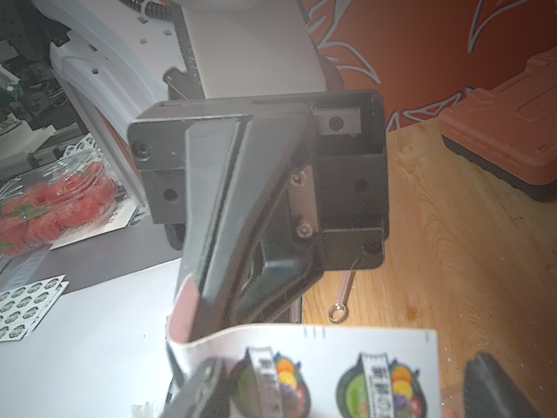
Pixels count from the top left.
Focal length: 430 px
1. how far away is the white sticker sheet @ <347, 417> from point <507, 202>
Around 0.472 m
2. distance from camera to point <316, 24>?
Around 0.665 m
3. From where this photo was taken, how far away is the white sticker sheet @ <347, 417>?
Around 0.092 m
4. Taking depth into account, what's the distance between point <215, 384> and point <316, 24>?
Around 0.657 m
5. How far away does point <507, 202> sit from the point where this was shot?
Around 0.483 m
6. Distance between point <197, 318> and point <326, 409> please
Around 0.037 m
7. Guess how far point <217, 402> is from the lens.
Around 0.090 m
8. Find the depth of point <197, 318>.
Around 0.112 m
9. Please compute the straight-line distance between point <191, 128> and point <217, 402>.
Around 0.089 m
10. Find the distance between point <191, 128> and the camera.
Around 0.153 m
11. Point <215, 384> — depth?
Around 0.091 m
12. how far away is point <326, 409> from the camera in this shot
Around 0.093 m
